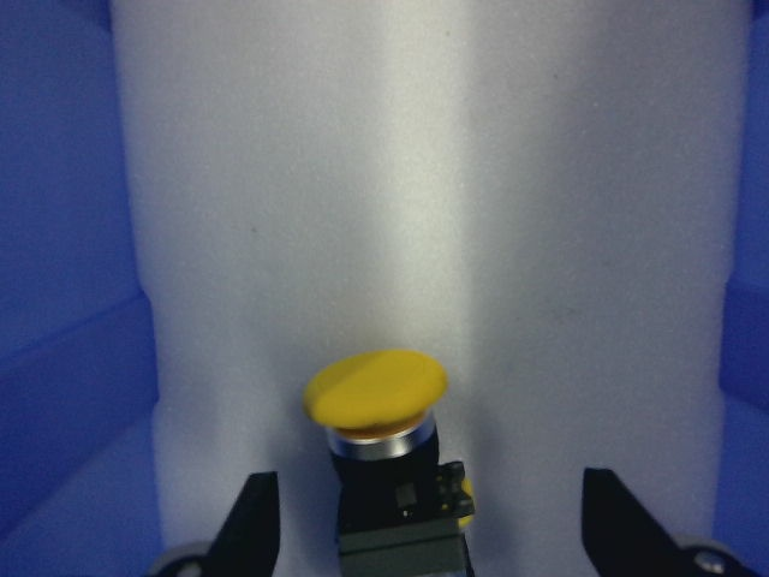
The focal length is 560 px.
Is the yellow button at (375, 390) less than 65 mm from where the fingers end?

yes

